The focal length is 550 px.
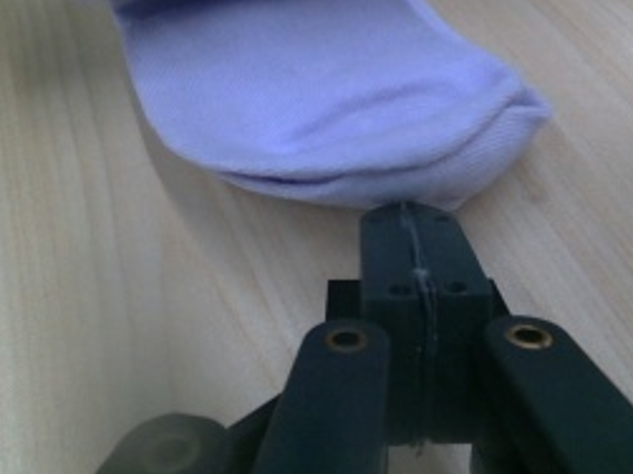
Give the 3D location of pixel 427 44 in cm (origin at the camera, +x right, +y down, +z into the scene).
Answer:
(2.8, -4.8, 13.4)

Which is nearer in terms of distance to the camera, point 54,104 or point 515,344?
point 515,344

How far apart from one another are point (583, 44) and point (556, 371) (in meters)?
0.120

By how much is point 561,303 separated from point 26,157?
12.9 cm

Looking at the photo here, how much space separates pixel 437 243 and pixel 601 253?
0.052 metres

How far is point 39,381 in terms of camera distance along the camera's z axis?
0.109 m

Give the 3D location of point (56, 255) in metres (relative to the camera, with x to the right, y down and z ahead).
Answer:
(-0.056, 0.004, 0.123)

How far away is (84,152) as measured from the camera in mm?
138

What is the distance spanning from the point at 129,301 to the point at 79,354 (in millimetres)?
14

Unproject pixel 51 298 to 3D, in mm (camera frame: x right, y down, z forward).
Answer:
(-55, 13, 118)

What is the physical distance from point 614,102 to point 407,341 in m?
0.103

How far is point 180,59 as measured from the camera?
130mm

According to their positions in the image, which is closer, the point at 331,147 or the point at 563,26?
the point at 331,147

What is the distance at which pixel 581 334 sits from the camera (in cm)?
10.6

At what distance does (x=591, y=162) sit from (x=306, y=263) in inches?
2.85

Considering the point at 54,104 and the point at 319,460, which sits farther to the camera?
the point at 54,104

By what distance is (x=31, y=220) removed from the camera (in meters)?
0.129

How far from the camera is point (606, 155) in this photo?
0.127 metres

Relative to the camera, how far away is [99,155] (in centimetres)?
13.7

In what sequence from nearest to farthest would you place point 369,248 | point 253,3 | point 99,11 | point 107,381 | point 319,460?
point 319,460 < point 369,248 < point 107,381 < point 253,3 < point 99,11

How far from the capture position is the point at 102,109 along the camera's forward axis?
0.476 feet

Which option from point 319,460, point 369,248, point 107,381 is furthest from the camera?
point 107,381

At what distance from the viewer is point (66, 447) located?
0.103 metres
